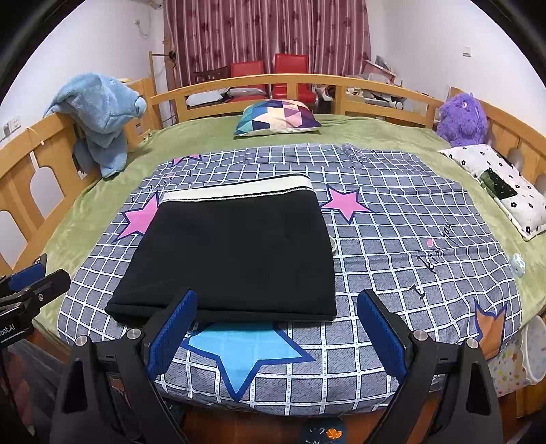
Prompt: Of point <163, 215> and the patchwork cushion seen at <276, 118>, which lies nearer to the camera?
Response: Point <163, 215>.

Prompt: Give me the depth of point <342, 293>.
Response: About 11.2 inches from the camera.

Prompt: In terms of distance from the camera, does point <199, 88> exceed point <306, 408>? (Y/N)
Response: Y

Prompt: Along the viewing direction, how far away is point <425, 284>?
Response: Roughly 10.9 inches.

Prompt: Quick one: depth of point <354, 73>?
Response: 73.0 inches.

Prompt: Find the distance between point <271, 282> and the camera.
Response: 10.3 inches.

